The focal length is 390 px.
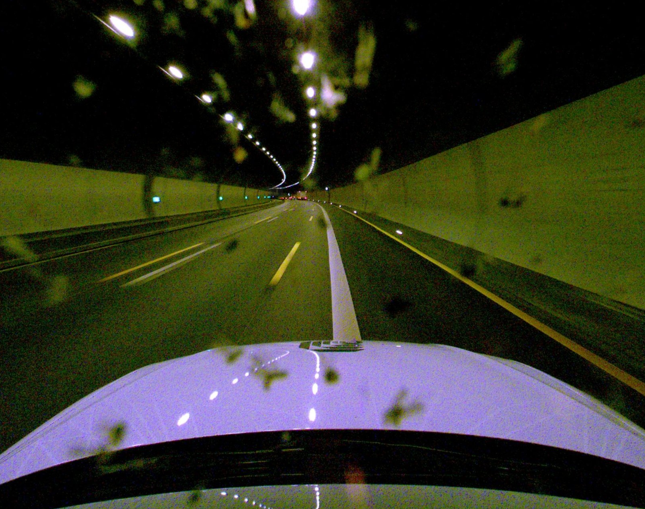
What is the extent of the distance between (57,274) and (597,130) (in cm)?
1017

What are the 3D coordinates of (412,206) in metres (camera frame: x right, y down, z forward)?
(4.46, -2.35, 18.92)

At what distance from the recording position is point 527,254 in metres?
8.04

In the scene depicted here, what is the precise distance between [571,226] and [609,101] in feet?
7.31

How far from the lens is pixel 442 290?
643cm

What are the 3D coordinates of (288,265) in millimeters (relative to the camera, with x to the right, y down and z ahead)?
(-766, 214, 8842)

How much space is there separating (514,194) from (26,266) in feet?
36.8

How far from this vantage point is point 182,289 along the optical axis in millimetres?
6656

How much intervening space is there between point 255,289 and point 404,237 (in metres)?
8.44

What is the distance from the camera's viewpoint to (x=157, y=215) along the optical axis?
93.9 feet

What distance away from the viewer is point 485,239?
10234mm

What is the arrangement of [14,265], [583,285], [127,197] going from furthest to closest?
1. [127,197]
2. [14,265]
3. [583,285]

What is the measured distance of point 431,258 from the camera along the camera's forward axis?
31.5 ft

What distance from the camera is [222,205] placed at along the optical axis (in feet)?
159

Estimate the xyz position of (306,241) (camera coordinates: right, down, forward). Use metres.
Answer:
(-0.54, -0.47, 13.38)

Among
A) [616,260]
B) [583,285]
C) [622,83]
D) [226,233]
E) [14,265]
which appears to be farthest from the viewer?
[226,233]

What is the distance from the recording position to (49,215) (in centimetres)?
1762

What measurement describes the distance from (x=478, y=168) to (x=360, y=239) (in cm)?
499

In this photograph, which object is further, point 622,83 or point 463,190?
point 463,190

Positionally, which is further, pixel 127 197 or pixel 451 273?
pixel 127 197

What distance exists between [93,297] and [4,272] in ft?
12.4

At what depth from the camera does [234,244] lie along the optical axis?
1289 cm

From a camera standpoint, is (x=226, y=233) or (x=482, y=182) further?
(x=226, y=233)
